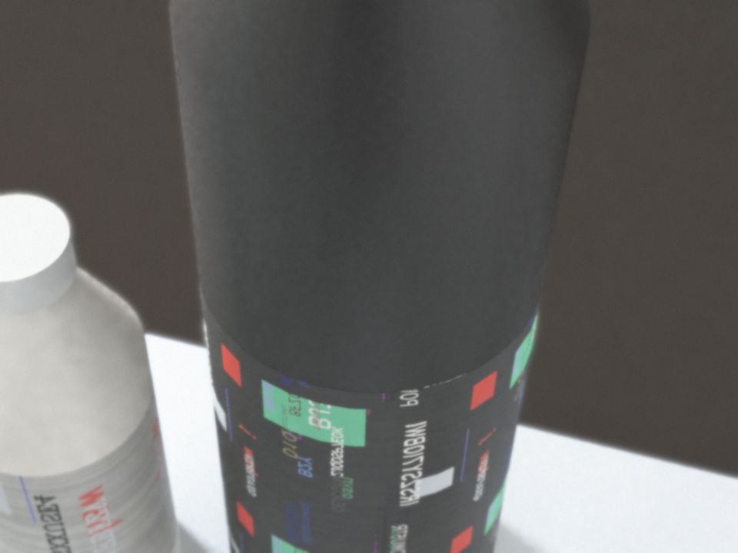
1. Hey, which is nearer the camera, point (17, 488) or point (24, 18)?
point (17, 488)
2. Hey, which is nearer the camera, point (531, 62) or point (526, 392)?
point (531, 62)
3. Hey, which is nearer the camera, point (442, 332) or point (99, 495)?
point (442, 332)
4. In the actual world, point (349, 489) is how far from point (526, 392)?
about 28.7 in
